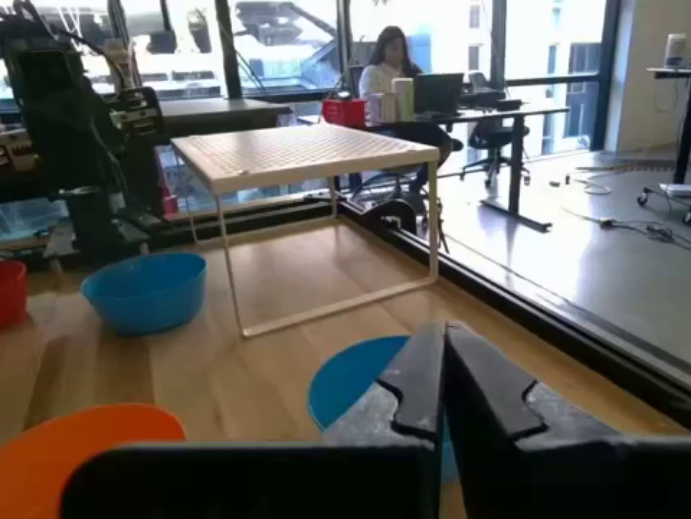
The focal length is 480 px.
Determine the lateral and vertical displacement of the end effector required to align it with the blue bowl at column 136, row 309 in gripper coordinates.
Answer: left: 25.9 centimetres and down: 13.8 centimetres
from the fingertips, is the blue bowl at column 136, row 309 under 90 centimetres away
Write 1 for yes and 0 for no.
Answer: 1
